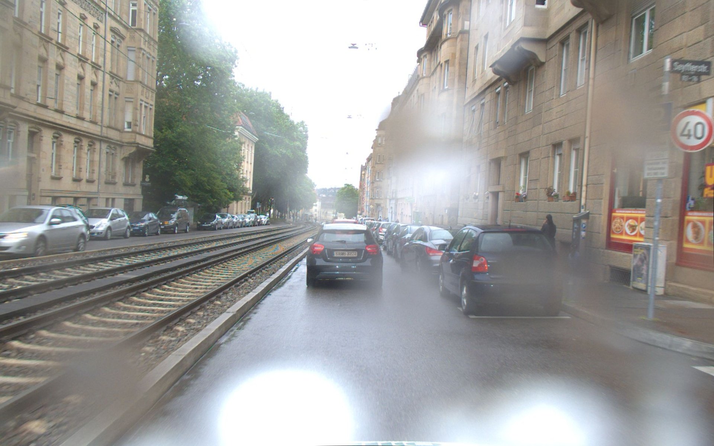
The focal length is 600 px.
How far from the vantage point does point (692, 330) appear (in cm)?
801

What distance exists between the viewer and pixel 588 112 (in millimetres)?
16827

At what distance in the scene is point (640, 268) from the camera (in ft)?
42.4

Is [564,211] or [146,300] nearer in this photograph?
[146,300]

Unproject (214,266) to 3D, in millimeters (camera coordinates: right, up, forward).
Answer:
(-4414, -1340, 17861)

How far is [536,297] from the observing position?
9615 mm

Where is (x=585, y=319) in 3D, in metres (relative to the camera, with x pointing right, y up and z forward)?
(3.56, -1.52, 9.62)

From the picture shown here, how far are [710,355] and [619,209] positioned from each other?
353 inches

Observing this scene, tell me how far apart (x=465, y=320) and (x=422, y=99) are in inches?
1749

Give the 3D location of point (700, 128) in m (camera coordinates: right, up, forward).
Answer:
(4.93, 1.27, 8.76)

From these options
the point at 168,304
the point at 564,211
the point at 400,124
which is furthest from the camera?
the point at 400,124

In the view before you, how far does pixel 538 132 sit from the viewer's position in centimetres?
2139

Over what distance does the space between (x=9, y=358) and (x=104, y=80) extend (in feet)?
122

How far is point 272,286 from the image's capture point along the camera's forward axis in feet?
42.2

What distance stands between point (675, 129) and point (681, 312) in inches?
117

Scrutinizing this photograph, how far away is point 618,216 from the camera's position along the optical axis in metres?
15.4

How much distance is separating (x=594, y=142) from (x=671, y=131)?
26.9ft

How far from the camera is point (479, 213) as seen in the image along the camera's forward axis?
30.1 metres

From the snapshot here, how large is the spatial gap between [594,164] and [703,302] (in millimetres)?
6278

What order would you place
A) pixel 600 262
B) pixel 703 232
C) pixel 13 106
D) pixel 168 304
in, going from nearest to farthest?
pixel 168 304 < pixel 703 232 < pixel 600 262 < pixel 13 106

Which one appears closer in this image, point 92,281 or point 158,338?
point 158,338

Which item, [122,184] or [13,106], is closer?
[13,106]

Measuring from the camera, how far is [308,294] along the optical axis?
12.6 metres
